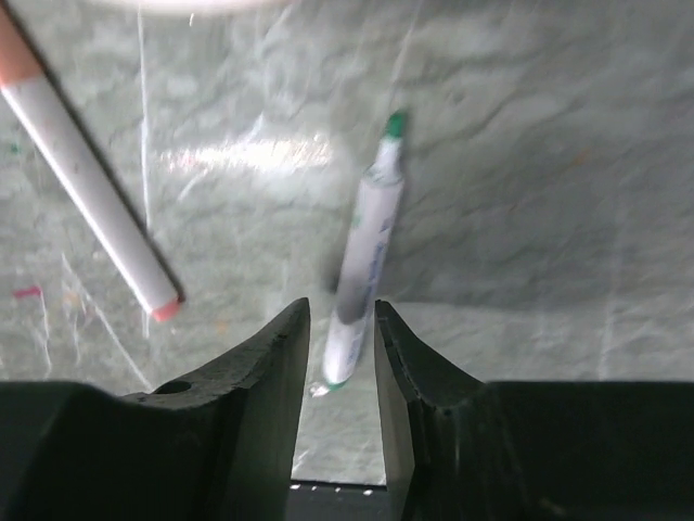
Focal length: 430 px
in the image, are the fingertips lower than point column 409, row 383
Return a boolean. False
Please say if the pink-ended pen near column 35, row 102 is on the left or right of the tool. Left
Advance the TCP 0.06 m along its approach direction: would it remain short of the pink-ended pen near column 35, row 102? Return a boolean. False
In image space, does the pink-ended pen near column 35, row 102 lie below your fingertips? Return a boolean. False
